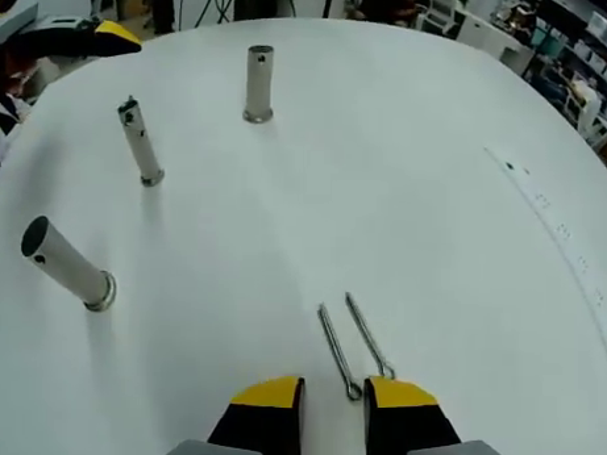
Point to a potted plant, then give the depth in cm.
Not in view.

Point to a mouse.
No mouse in this image.

